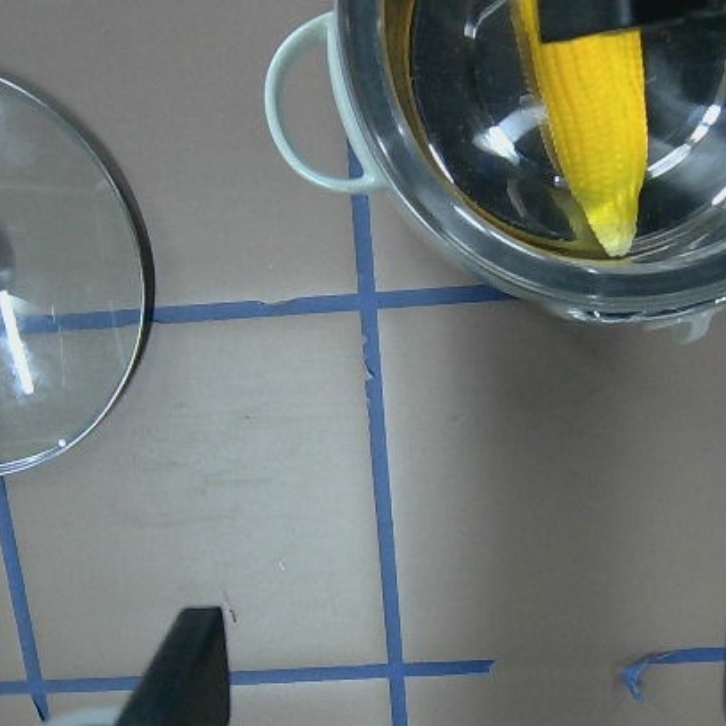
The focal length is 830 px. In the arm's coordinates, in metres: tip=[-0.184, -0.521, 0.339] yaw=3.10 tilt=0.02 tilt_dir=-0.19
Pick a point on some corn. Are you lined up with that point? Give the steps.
Corn: pixel (588, 79)
Spot straight below the gripper: (457, 371)
Offset right in the picture ≈ 0.058 m
Offset up in the picture ≈ 0.145 m
Picture right, in the arm's axes = (cos(yaw), sin(yaw)) = (cos(3.10), sin(3.10)) = (-0.999, 0.042)
Picture up, in the arm's axes = (-sin(yaw), cos(yaw)) = (-0.042, -0.999)
Move = offset right × picture right + offset up × picture up = 0.058 × (-0.999, 0.042) + 0.145 × (-0.042, -0.999) = (-0.064, -0.142) m
New position = tip + move = (-0.184, -0.521) + (-0.064, -0.142) = (-0.248, -0.663) m
Length of the move = √((-0.064)² + (-0.142)²) = 0.156 m
Lined up (within 0.02 m)? 0.156 ≥ 0.02, so no
